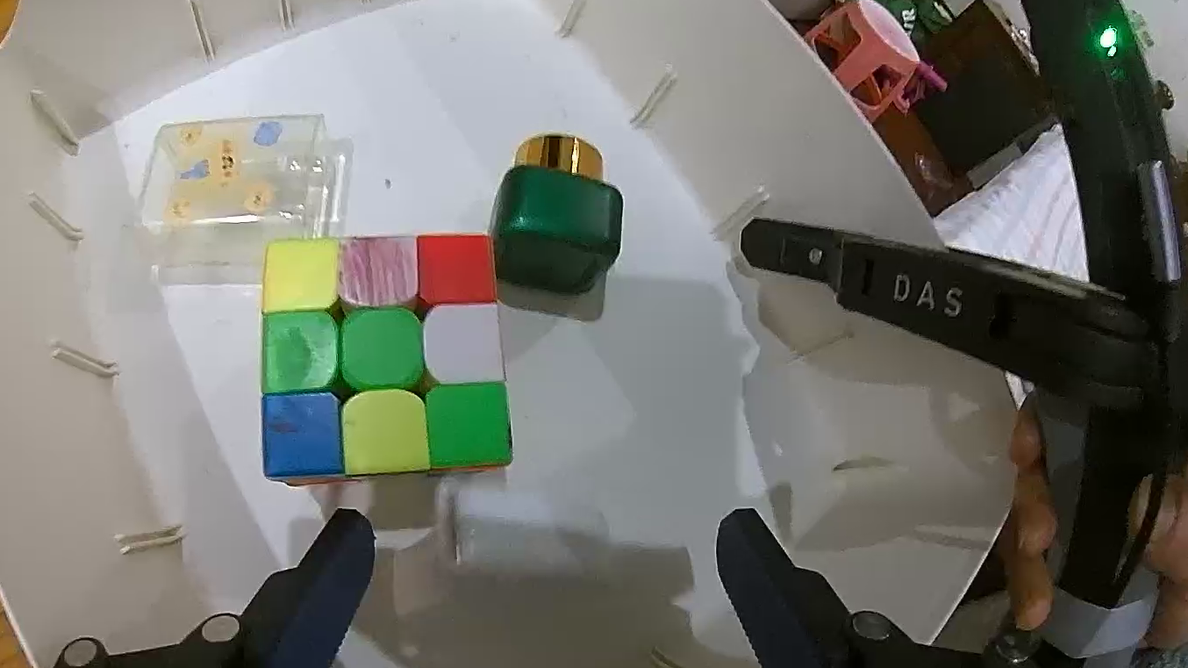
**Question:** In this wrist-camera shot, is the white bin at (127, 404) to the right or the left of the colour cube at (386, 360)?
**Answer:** left

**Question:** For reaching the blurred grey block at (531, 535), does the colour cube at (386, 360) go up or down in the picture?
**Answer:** down

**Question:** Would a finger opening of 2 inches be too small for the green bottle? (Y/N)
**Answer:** N

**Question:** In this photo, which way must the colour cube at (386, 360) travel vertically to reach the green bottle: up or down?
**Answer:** up

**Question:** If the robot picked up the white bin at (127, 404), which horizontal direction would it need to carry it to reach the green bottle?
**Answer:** right

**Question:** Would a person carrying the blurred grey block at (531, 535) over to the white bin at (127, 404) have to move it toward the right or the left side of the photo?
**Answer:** left

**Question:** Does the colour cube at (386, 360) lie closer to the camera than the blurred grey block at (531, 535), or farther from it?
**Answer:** closer

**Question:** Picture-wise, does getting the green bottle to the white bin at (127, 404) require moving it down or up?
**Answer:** down

